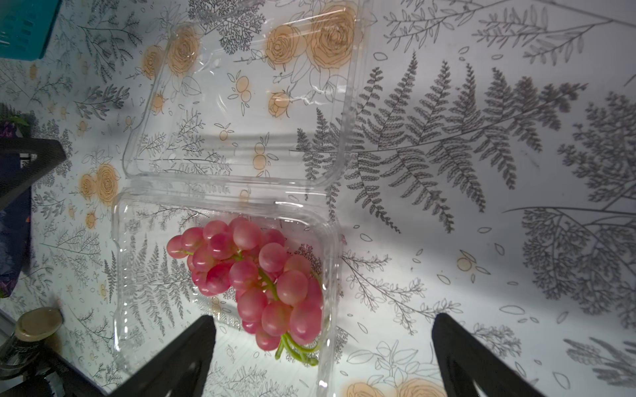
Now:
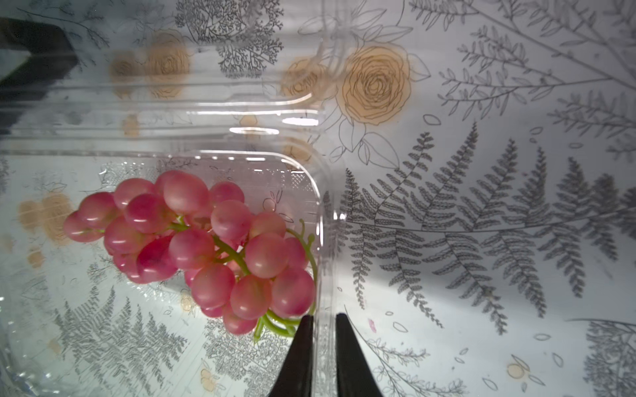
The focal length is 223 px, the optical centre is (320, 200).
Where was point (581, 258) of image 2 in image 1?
[511, 153]
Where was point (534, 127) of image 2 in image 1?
[462, 48]
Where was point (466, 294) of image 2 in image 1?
[418, 200]
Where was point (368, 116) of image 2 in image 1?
[331, 62]
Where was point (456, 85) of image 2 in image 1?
[397, 24]
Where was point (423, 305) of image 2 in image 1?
[383, 215]
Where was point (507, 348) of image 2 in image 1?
[455, 244]
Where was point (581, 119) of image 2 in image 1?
[499, 34]
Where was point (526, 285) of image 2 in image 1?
[467, 184]
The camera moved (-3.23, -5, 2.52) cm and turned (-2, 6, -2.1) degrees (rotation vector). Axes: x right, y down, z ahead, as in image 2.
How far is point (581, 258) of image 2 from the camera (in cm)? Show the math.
Match in image 1: (511, 153)
Lens distortion: small
With the camera's turn undone = (511, 153) rotated by (2, -6, 2.1) degrees = (476, 155)
Shift in x = 476 - 581 = -105 px
Pixels from centre = 476 - 320 = 156 px
Depth = (focal length * move right - pixels from centre * move ahead) / shift = (223 * (-3.23) - 156 * 2.52) / (-105) = (-720.29 - 393.12) / (-105) = -1113.41 / (-105) = 10.6 cm
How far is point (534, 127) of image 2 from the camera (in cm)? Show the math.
Match in image 1: (462, 48)
Lens distortion: small, but non-square pixels can throw off triangulation
Depth: about 10.6 cm
